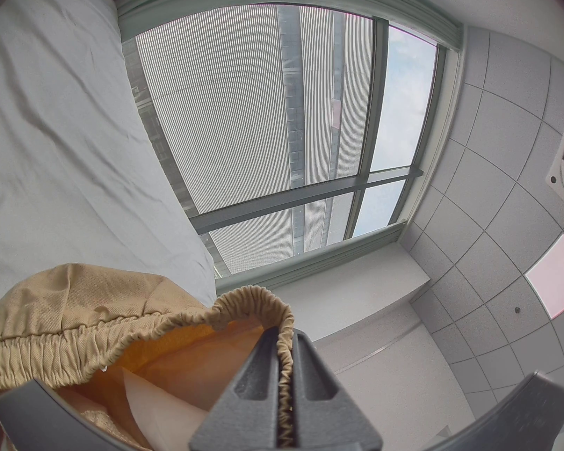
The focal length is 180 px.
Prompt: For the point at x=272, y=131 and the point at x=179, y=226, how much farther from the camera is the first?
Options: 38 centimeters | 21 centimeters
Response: 21 centimeters

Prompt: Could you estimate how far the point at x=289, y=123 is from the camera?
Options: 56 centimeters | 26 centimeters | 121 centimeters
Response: 121 centimeters

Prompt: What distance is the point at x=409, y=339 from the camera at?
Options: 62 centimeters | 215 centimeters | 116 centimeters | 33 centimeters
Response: 215 centimeters

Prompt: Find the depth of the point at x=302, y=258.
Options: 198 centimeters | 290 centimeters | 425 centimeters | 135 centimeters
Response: 198 centimeters

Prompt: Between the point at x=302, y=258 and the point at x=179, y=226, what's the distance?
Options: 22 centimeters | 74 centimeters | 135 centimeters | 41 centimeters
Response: 135 centimeters

